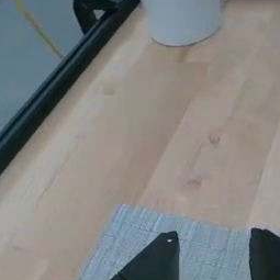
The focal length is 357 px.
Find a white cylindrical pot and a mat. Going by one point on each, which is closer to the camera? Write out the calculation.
White cylindrical pot: at (177, 8), depth ~ 39.5 cm
Mat: at (207, 262), depth ~ 25.8 cm
Comparison: 25.8 < 39.5
Closer to the camera: mat
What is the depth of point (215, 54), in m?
0.409
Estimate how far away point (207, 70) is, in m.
0.394
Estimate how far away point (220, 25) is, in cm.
44.0
